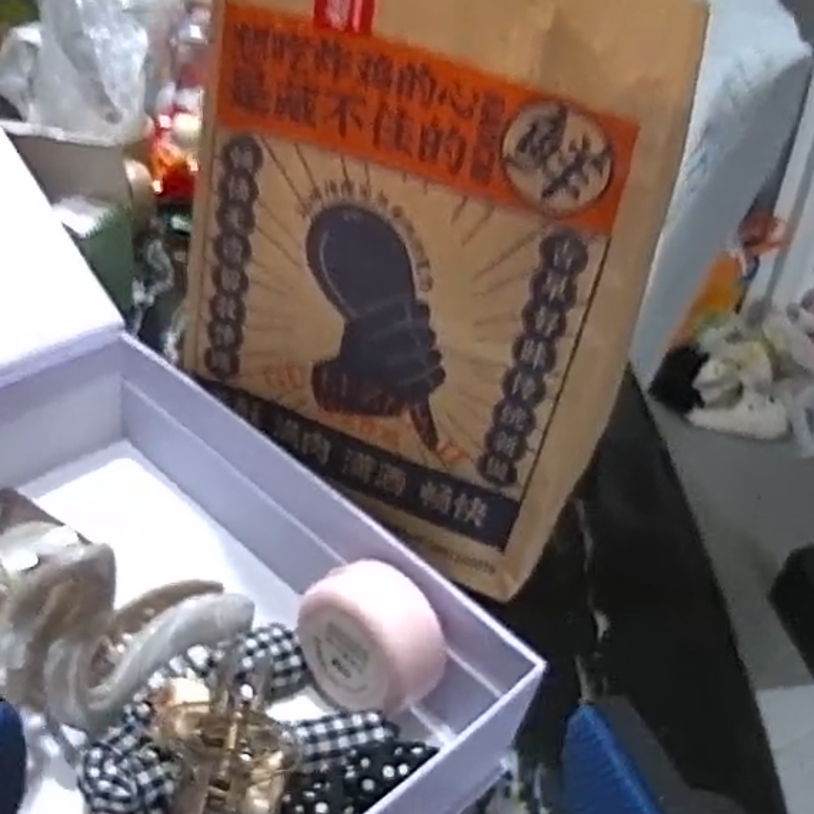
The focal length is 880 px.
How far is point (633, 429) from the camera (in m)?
0.433
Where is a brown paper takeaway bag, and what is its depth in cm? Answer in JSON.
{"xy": [444, 124], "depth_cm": 24.7}
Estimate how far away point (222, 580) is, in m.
0.333
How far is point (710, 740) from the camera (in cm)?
29.0
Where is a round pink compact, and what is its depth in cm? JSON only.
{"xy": [366, 621], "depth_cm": 26.2}
